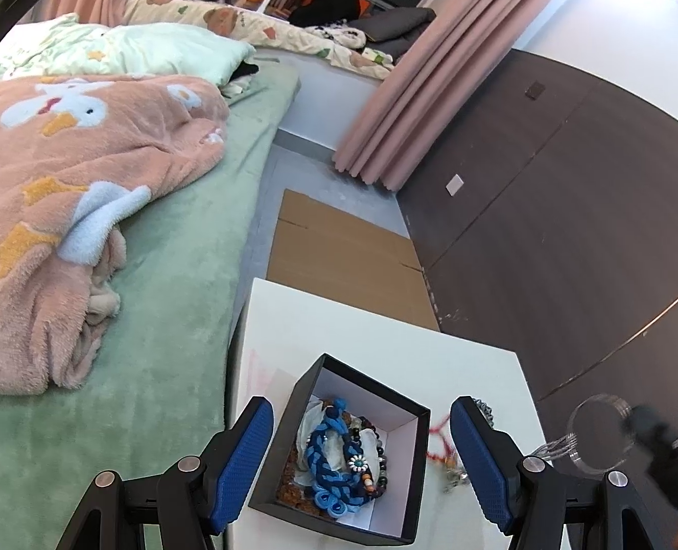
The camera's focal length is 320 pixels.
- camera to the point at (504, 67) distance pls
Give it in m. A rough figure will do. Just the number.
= 1.2
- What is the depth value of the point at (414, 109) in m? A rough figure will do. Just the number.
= 1.4
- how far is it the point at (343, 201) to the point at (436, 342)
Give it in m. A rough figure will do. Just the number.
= 1.2
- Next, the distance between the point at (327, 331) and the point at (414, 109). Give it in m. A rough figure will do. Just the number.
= 1.4
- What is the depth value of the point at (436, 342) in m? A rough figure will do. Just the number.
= 0.4
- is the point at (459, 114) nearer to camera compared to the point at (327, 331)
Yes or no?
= No
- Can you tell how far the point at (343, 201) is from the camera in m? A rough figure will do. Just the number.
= 1.5
